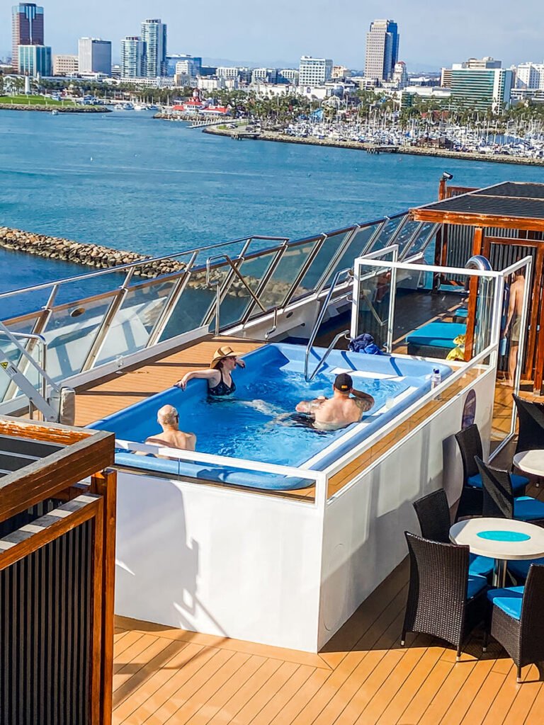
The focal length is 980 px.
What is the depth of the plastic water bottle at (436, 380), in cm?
797.7
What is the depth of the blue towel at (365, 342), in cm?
1012.5
